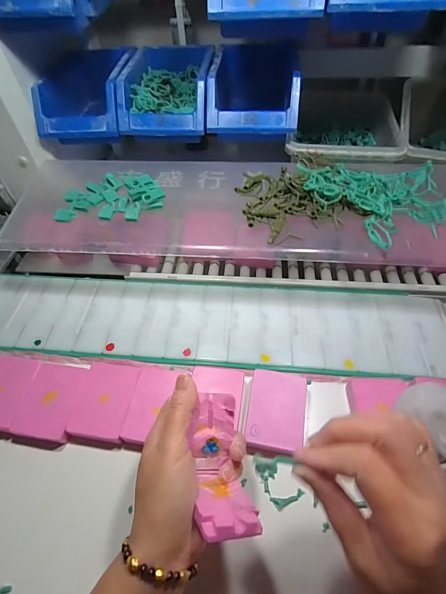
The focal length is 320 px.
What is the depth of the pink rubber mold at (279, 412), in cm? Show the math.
Endpoints: (275, 371), (275, 452)
Real size ≈ 8.5 cm
Size in pixels = 452 - 371 = 81 px
Depth = focal length * real size / size in pixels = 320 * 8.5 / 81 = 33.6 cm
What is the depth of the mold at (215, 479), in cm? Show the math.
Endpoints: (200, 392), (231, 539)
Real size ≈ 12.0 cm
Size in pixels = sqrt((231 - 200)^2 + (539 - 392)^2) = 150 px
Depth = focal length * real size / size in pixels = 320 * 12.0 / 150 = 25.6 cm
